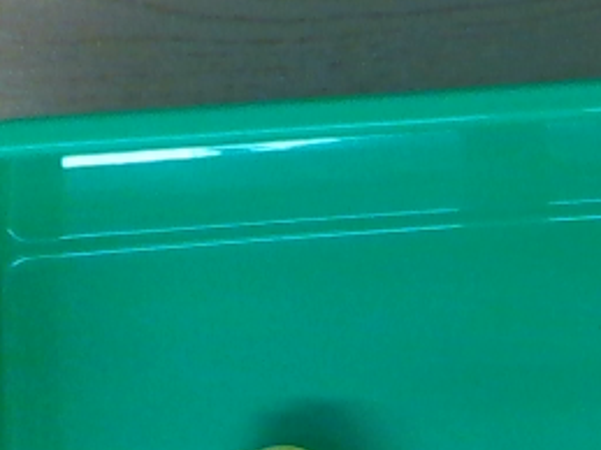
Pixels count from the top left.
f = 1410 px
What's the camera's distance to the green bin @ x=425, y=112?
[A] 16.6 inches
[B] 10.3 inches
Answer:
[A] 16.6 inches
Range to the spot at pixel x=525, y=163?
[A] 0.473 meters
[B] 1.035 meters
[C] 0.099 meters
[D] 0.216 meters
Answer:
[A] 0.473 meters
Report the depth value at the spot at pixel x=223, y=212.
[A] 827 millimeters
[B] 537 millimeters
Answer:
[B] 537 millimeters
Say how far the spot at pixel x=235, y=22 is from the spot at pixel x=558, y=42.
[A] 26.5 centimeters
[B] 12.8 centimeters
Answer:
[B] 12.8 centimeters
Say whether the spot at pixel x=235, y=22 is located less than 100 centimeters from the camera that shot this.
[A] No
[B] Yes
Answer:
[B] Yes
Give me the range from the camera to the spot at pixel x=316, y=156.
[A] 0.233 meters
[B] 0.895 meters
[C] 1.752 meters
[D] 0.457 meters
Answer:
[D] 0.457 meters
